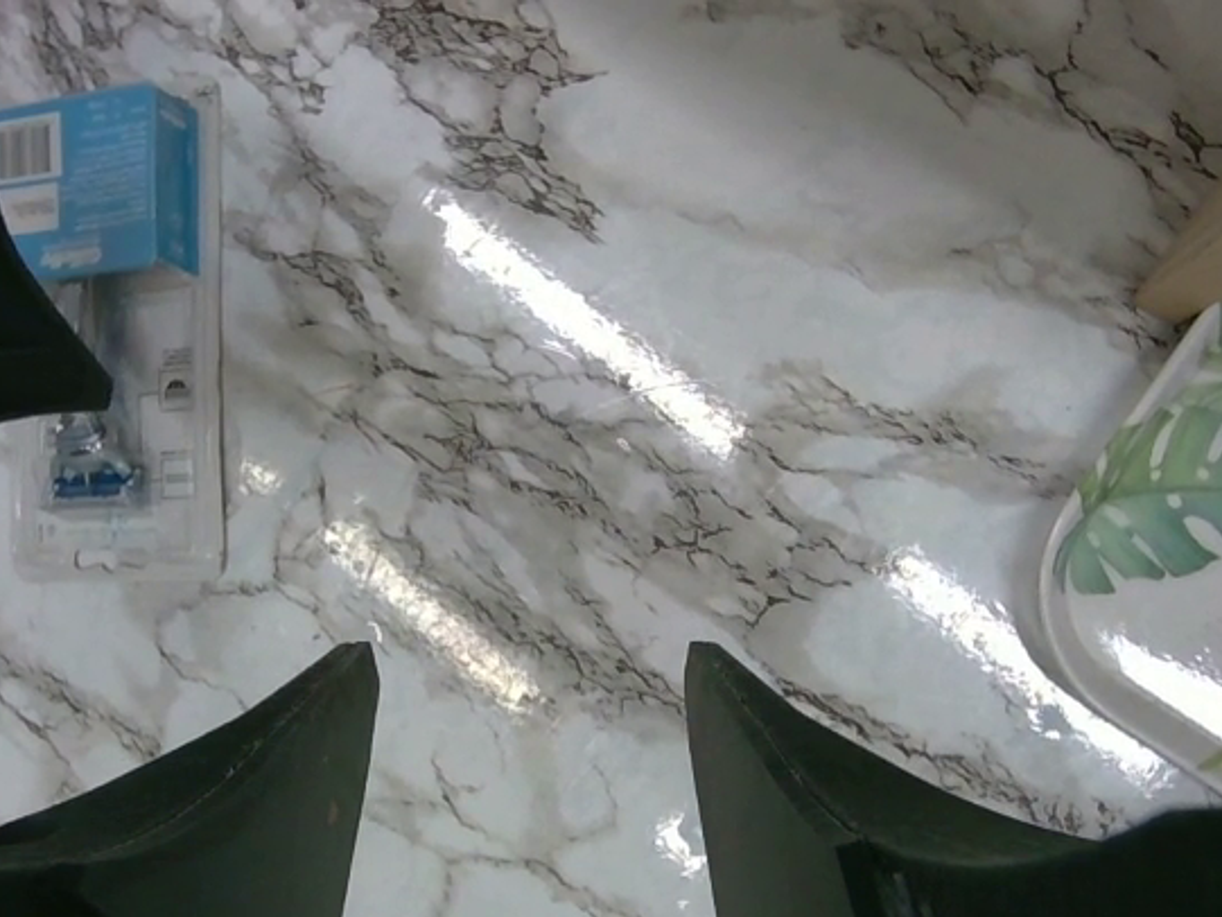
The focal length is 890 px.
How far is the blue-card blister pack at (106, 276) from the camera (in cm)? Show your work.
True size ≈ 18.7 cm
Endpoints: (104, 91), (111, 575)
Apparent size = sqrt((111 - 104)^2 + (575 - 91)^2) = 484 px
Depth = focal length * true size / apparent size = 890 * 18.7 / 484 = 34.4 cm
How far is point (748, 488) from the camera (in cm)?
29.2
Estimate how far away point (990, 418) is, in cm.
27.2
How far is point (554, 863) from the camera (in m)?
0.310
